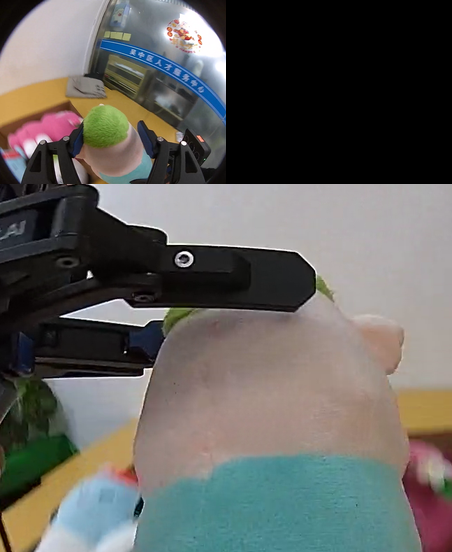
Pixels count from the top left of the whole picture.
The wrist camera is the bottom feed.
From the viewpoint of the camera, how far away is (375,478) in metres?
0.112

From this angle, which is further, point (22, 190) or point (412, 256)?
point (412, 256)

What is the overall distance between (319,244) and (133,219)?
517 millimetres

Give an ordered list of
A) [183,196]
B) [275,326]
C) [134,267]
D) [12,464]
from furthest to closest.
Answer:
[12,464]
[183,196]
[275,326]
[134,267]

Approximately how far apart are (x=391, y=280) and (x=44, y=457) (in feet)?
3.967

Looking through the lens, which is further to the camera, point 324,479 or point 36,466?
point 36,466

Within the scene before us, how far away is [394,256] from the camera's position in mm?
860

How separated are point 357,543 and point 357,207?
907 mm

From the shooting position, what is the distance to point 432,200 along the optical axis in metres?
0.791

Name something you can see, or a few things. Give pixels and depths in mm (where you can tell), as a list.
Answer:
- white-and-blue plush (81, 543)
- plush toy (277, 495): 106 mm

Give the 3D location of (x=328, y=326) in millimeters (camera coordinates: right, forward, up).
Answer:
(31, 131, 13)

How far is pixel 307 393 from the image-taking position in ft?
0.397

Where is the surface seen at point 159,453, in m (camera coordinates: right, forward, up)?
(-0.021, 0.130, -0.026)

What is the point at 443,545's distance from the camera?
0.273 m

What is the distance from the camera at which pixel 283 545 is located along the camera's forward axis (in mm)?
98

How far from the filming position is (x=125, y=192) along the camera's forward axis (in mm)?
1123

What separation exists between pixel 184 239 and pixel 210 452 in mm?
1031

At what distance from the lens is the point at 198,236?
1.060 metres
